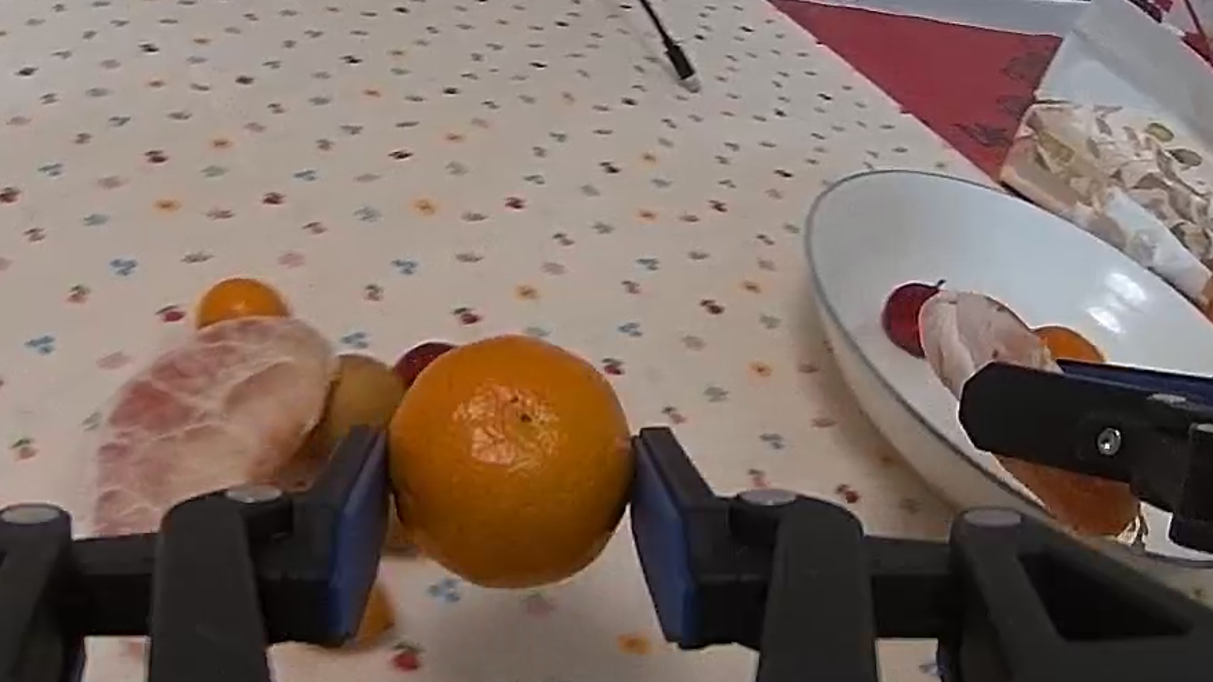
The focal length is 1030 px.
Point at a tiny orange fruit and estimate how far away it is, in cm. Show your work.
Location: (242, 304)
Edges: (195, 307), (279, 293)
Span in pixels = √((279 − 195)² + (307 − 293)²) = 85 px
Actual span ≈ 2.2 cm
Distance = focal length × actual span ÷ span in pixels = 1030 × 2.2 ÷ 85 = 26.7 cm
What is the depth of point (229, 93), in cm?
38.9
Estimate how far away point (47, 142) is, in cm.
32.8
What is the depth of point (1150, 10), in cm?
65.8
